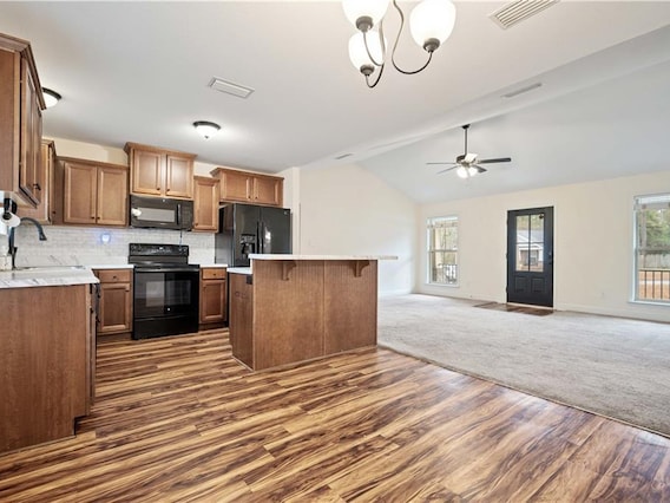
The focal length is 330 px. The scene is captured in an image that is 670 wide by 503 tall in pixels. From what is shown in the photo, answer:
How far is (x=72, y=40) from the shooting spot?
222 centimetres

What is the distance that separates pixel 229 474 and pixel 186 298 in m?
3.16

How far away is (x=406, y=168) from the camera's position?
7.62 meters

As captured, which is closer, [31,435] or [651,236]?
[31,435]

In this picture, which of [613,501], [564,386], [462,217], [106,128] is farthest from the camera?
[462,217]

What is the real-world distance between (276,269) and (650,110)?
5.35 metres

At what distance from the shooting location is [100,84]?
2.82 metres

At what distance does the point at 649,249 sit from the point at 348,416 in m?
6.43

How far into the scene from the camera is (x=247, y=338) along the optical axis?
3.07m

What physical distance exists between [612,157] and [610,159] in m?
0.08

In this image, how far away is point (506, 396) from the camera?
2517 mm

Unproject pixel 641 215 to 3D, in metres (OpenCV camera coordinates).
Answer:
(5.32, -0.63, 5.78)

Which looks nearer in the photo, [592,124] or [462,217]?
[592,124]

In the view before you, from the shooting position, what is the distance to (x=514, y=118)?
16.9ft

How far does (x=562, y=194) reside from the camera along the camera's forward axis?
661 centimetres

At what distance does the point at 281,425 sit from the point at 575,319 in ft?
18.4

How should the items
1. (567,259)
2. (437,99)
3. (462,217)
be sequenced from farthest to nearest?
1. (462,217)
2. (567,259)
3. (437,99)

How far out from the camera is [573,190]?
6455 mm

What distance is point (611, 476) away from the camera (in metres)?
1.63

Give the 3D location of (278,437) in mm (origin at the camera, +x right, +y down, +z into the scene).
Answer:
(-327, 1080, 1899)

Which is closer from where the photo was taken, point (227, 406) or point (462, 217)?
point (227, 406)

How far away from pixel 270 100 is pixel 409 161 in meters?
4.72

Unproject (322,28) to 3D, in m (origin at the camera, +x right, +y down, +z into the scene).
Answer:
(-0.08, -1.48, 2.17)
